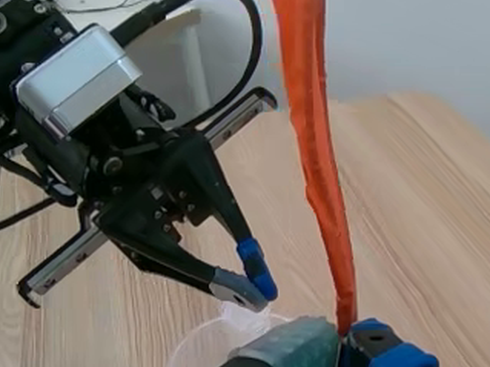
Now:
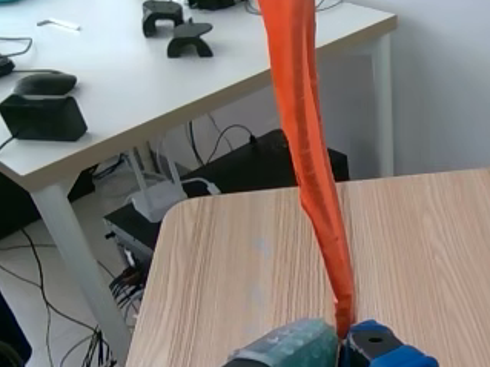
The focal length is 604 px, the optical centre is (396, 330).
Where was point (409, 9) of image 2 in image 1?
[209, 2]
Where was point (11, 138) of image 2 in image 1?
out of view
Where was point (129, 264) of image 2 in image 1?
out of view
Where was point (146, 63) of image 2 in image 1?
out of view
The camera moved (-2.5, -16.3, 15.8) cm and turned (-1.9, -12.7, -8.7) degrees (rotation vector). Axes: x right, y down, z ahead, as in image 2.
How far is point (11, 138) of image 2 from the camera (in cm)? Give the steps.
In image 1: out of view, so can't triangulate
Estimated depth ~ 80.8 cm
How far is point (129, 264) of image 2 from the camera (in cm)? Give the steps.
In image 1: out of view, so can't triangulate
Estimated depth ~ 117.1 cm
